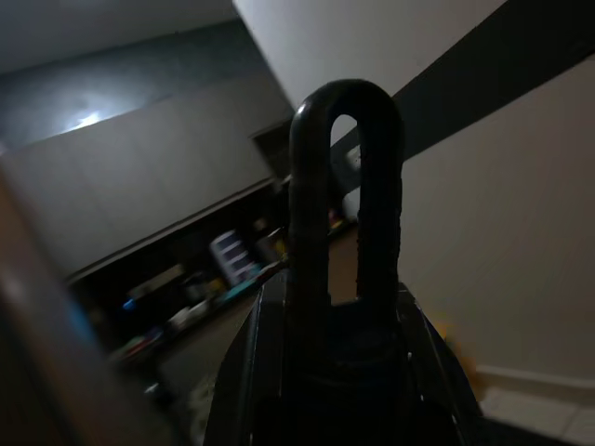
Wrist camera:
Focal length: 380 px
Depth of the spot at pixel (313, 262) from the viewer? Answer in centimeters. About 6.9cm from the camera.
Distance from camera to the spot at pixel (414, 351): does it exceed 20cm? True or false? false
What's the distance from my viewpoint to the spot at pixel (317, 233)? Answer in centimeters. Around 6.8cm.
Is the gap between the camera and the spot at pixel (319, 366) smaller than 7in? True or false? true
